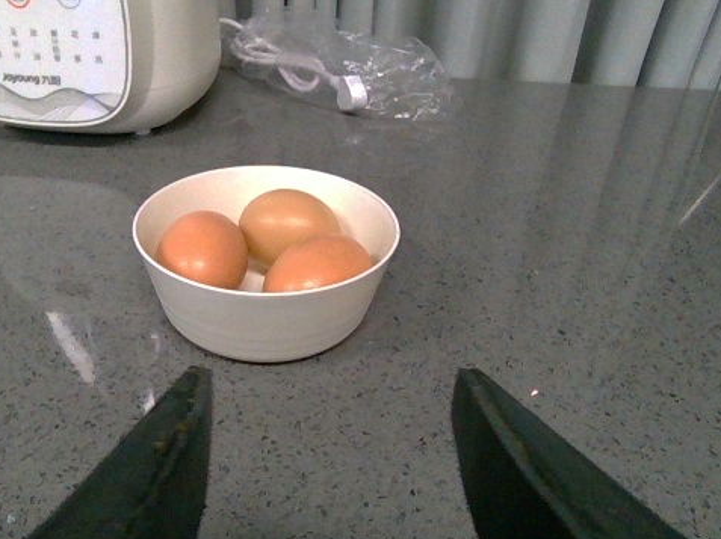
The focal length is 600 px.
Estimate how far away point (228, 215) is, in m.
0.318
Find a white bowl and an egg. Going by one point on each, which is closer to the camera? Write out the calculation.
White bowl: at (244, 323), depth ≈ 23.4 cm
Egg: at (203, 248), depth ≈ 26.5 cm
Depths: 23.4 < 26.5
Answer: white bowl
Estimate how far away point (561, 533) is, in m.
0.068
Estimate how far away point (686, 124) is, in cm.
55.1
